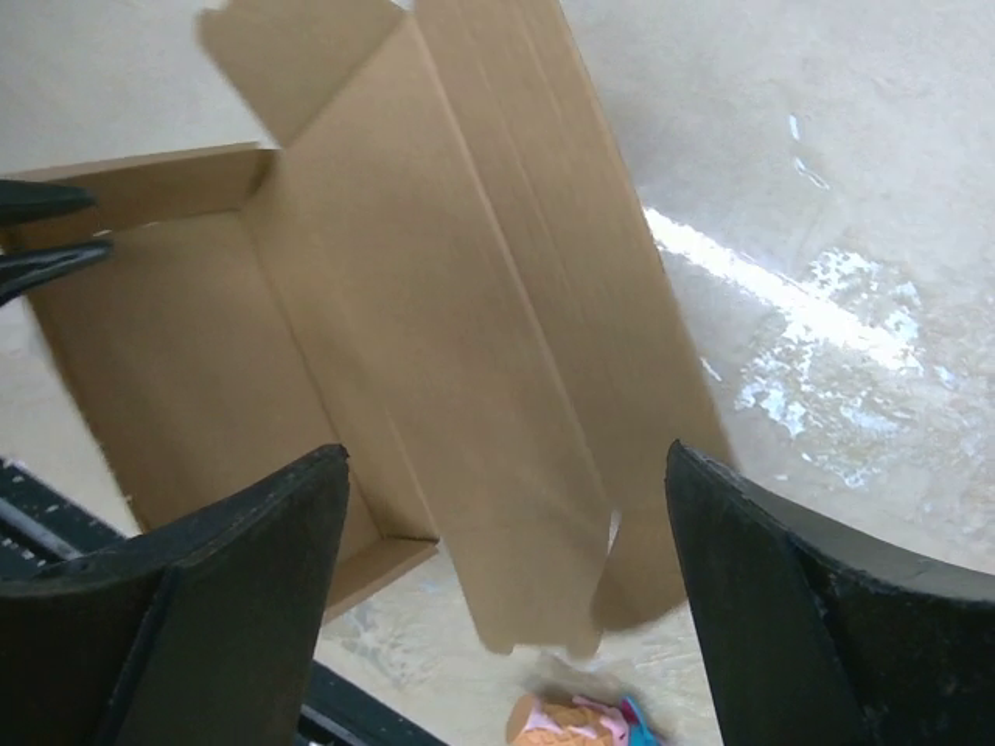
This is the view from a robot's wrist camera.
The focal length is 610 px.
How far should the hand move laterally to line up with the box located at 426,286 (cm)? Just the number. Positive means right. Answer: -2.9
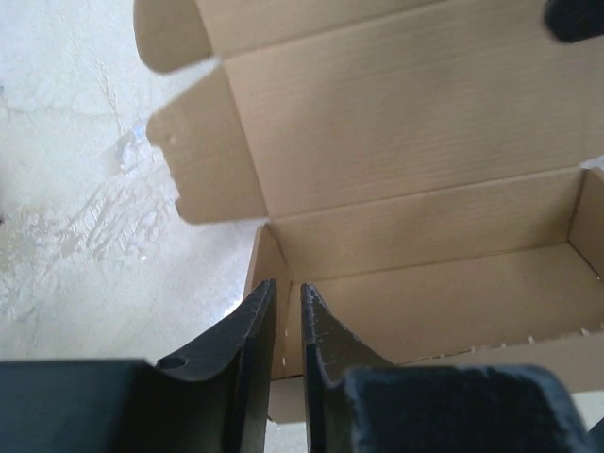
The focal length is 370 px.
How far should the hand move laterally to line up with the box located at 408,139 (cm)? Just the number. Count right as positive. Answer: 6.0
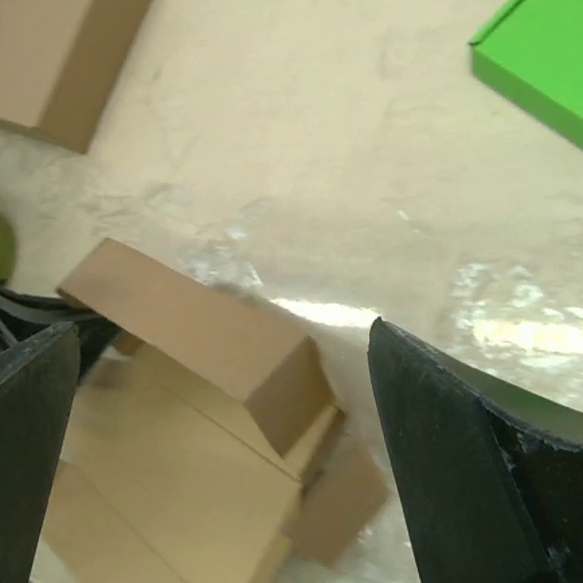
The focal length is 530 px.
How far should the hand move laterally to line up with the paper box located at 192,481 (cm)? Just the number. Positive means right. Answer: -2.0
